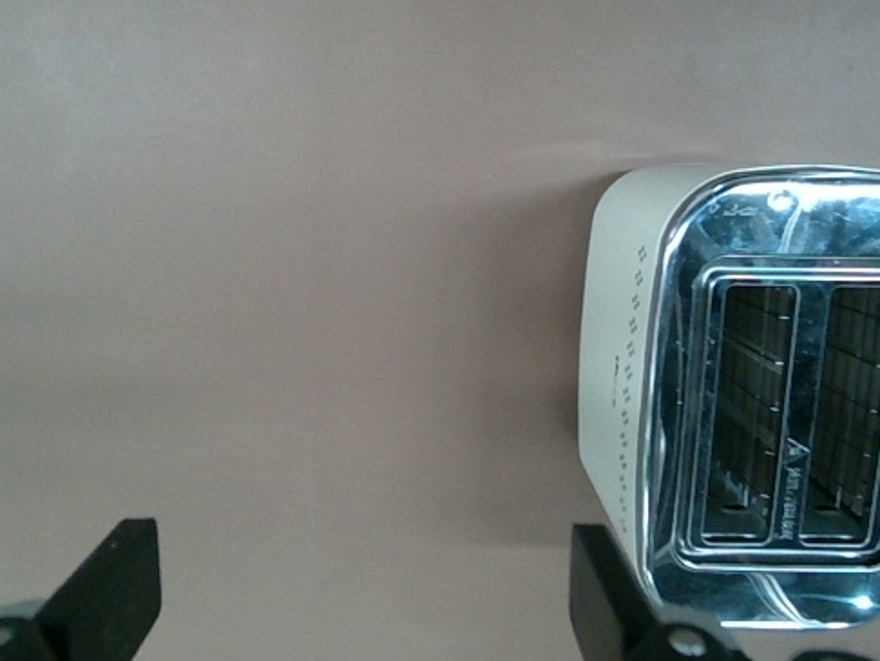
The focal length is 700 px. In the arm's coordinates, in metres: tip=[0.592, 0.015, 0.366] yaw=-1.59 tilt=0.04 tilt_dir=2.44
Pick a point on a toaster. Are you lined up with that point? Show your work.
Toaster: at (772, 308)
Spot straight below the gripper: (412, 290)
Gap right in the picture ≈ 0.189 m
Gap up in the picture ≈ 0.016 m (measured parallel to the ground, though from here the point appears below the landing spot)
Picture right, in the arm's axes = (cos(yaw), sin(yaw)) = (cos(-1.59), sin(-1.59)) = (-0.019, -1.000)
Picture up, in the arm's axes = (-sin(yaw), cos(yaw)) = (1.000, -0.019)
Move = gap right × picture right + gap up × picture up = 0.189 × (-0.019, -1.000) + 0.016 × (1.000, -0.019) = (0.012, -0.189) m
Target = tip + move = (0.592, 0.015) + (0.012, -0.189) = (0.604, -0.174) m
Length of the move = √(0.012² + (-0.189)²) = 0.189 m
Lined up (within 0.02 m)? 0.189 ≥ 0.02, so no
